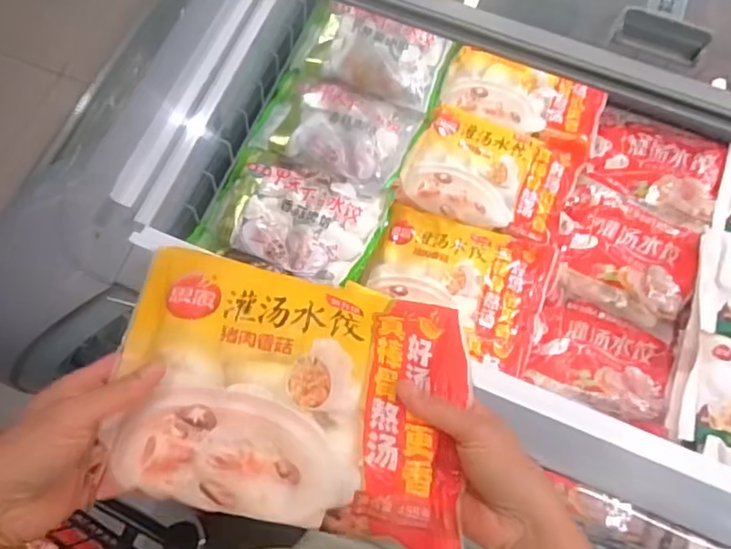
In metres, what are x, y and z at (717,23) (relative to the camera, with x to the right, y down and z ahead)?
(0.631, -0.452, 1.071)

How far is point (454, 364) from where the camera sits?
17.51 inches

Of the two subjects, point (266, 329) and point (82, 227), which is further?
point (82, 227)

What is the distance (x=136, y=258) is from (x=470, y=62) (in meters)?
0.643

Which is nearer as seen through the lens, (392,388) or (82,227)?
(392,388)

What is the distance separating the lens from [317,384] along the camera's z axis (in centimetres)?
40.8

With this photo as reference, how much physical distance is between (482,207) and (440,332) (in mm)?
414

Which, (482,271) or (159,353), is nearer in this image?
(159,353)

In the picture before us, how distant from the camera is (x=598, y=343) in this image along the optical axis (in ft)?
2.968

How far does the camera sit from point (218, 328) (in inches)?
16.29

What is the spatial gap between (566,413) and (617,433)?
4.2 centimetres

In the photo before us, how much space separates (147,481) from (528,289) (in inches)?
22.65

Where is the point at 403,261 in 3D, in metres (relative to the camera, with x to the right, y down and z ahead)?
(0.051, -0.019, 0.826)

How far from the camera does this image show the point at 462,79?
35.86 inches

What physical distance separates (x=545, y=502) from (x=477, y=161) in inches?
22.14

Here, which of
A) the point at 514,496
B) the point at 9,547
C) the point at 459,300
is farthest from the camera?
the point at 459,300

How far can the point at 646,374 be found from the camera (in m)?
0.897

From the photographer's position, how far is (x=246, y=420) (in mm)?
390

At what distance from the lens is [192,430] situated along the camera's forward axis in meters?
0.372

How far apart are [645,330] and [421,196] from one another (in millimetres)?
390

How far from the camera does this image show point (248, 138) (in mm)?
839

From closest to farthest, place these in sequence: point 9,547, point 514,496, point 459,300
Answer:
point 9,547, point 514,496, point 459,300

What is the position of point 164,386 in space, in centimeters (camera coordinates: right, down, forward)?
(-12.7, 7.0, 38.3)
